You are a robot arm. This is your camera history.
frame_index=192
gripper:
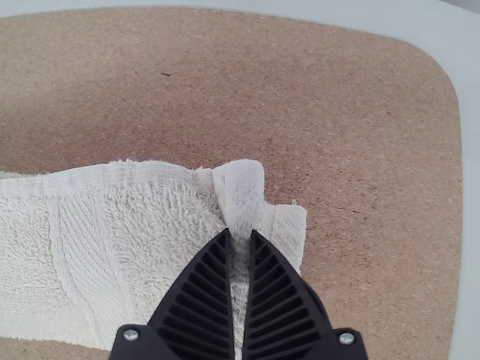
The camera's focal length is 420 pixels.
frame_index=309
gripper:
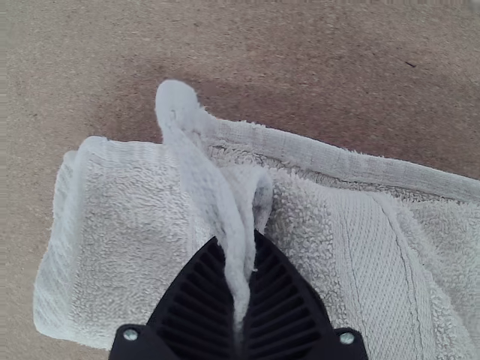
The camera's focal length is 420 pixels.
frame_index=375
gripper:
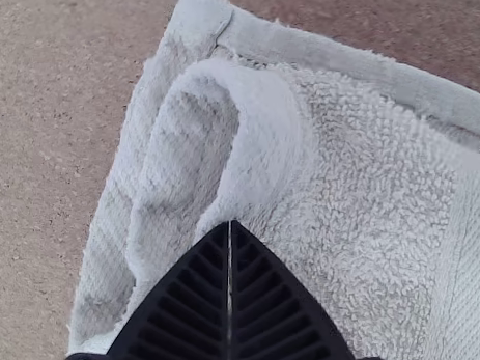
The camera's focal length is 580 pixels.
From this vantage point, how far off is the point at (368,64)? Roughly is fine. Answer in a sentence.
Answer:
In camera coordinates, the point at (368,64) has a depth of 160 millimeters.
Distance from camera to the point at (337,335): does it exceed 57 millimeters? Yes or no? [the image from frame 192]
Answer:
yes
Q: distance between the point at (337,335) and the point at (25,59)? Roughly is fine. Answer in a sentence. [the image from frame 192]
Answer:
The point at (25,59) lies at a distance from the point at (337,335) of about 264 millimeters.
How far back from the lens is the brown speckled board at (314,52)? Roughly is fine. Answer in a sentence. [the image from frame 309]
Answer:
Seen from the camera, the brown speckled board at (314,52) lies at a depth of 182 millimeters.
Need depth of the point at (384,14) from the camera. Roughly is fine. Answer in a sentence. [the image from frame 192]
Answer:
The camera is separated from the point at (384,14) by 249 millimeters.
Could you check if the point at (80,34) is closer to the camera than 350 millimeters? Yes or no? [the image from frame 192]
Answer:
yes
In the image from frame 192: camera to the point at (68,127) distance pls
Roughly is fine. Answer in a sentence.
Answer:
The camera sees the point at (68,127) at a depth of 225 millimeters.
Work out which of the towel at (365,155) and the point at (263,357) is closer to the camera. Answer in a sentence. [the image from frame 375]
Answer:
Looking at the towel at (365,155) and the point at (263,357), what sits nearer the lens is the point at (263,357).
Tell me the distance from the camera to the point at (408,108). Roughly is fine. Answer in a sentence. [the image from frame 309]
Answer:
The point at (408,108) appears at a camera distance of 181 millimeters.
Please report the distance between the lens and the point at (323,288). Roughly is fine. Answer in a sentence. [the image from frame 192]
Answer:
The point at (323,288) lies at roughly 201 millimeters from the camera.
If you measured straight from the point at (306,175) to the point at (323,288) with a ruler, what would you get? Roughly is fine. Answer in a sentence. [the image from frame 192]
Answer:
The vector from the point at (306,175) to the point at (323,288) has a length of 60 millimeters.
